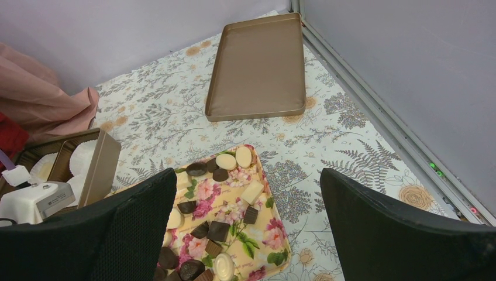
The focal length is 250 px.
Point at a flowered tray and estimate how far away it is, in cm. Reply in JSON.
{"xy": [255, 245], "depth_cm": 36.4}
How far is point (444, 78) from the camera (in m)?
0.349
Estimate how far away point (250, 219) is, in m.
0.379
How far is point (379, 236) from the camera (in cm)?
8.3
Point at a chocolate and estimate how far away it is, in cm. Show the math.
Location: (219, 228)
Opposite edges: (209, 228), (228, 233)
Size in the image = sqrt((228 - 209)^2 + (233 - 228)^2) = 20 px
Actual size: about 2.9 cm
Depth = focal length * actual size / size in the image = 250 * 2.9 / 20 = 36.2 cm
